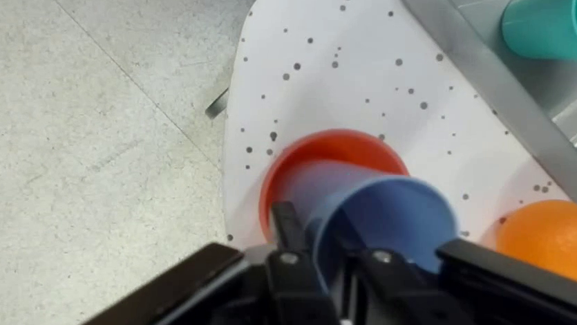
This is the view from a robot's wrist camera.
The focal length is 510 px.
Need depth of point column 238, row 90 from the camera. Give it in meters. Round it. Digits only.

0.23

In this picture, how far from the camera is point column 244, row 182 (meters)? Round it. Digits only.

0.24

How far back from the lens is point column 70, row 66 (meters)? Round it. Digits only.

0.73

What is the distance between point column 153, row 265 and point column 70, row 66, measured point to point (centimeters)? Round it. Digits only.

33

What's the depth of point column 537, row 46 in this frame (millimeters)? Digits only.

279

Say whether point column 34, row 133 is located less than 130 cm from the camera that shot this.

Yes

